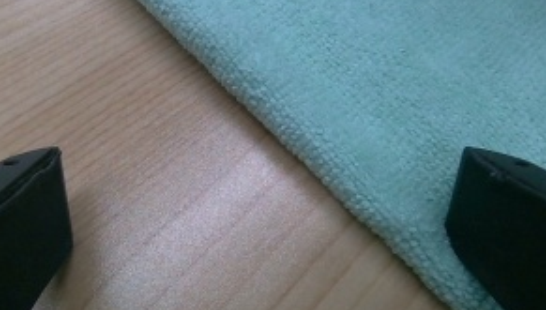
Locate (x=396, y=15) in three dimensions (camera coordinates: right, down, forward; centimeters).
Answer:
(3.6, -4.0, 12.4)

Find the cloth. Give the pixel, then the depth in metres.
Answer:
(398,59), 0.114 metres

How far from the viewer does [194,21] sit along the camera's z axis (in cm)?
10.6

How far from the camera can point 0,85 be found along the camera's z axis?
10.8 cm

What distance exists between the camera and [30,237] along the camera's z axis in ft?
0.223

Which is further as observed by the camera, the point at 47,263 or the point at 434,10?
the point at 434,10

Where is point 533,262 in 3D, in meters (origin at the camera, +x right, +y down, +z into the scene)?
(0.044, 0.018, 0.073)

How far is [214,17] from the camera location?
11.0 cm

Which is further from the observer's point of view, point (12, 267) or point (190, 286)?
point (190, 286)

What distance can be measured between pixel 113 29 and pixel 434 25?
9.4 centimetres

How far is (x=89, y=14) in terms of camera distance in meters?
0.122

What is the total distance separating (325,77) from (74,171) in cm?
6.9

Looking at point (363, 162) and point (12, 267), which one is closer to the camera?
point (12, 267)

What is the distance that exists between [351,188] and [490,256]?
30 millimetres

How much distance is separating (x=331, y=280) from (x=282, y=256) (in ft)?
0.041

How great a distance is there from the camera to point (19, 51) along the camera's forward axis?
113 millimetres

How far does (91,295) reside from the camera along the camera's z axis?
0.287 feet

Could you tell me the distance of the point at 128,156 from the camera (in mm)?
103
